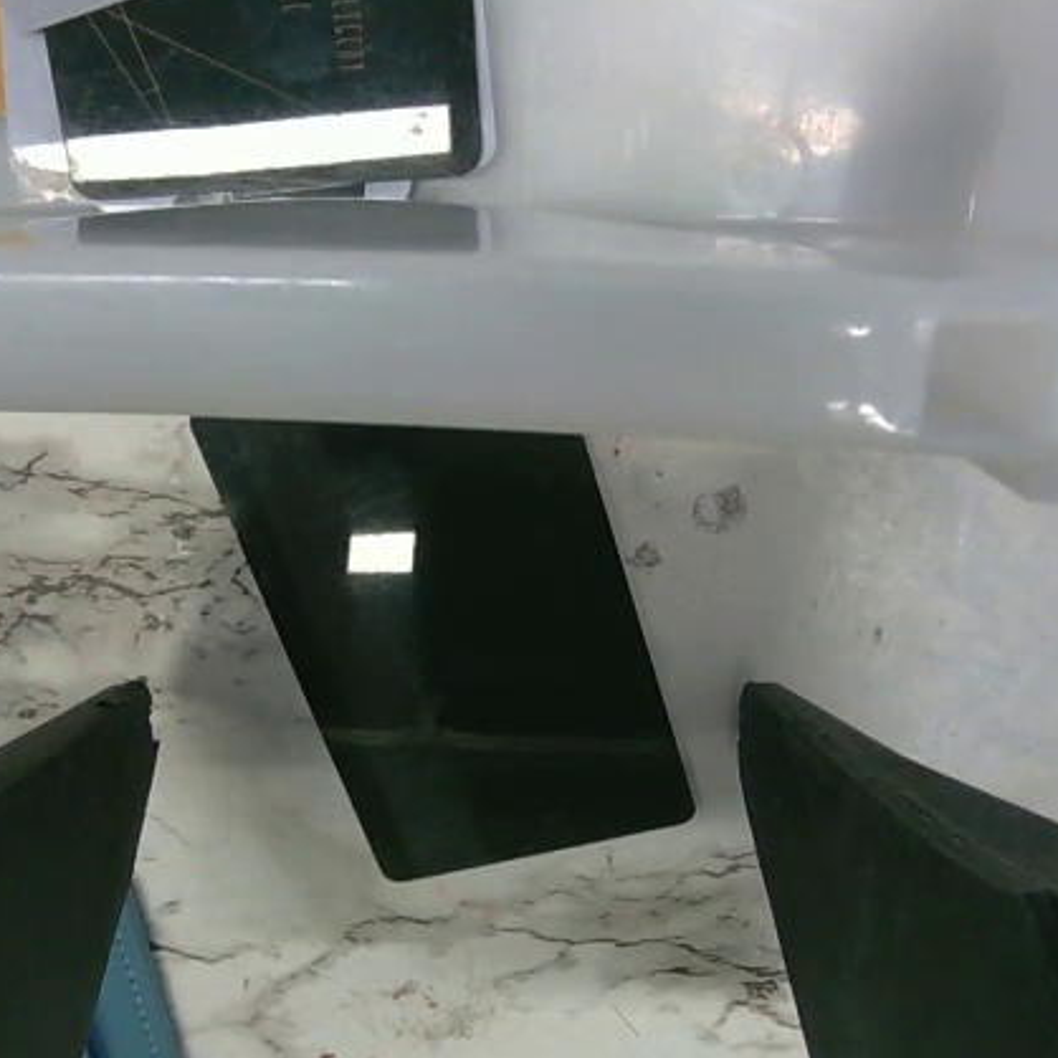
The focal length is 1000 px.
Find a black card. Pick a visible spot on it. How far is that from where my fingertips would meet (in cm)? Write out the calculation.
Where the fingertips would meet: at (442, 712), depth ≈ 14.9 cm
Black card: at (239, 79), depth ≈ 12.1 cm
Forward = object depth - fingertip depth = 12.1 - 14.9 = -2.8 cm
Right of the fingertips ≈ -2.4 cm
Down from the fingertips ≈ -8.1 cm
Straight-line distance = √(forward² + right² + down²) = √((-2.8)² + (-2.4)² + (-8.1)²) = 8.9 cm
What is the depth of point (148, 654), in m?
0.159
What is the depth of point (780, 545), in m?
0.142
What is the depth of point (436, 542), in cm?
14.7
